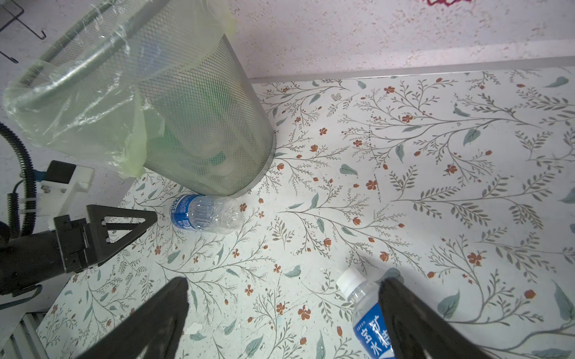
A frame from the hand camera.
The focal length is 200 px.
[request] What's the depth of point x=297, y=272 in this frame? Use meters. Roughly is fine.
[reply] About 0.31 m
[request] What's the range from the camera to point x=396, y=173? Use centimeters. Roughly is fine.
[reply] About 32 cm
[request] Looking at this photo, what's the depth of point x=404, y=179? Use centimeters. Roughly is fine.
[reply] About 31 cm
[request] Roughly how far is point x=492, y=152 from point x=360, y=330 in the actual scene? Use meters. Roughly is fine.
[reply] About 0.29 m
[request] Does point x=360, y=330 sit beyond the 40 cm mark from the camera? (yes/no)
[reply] No
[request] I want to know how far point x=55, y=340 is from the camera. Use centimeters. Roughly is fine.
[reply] About 42 cm
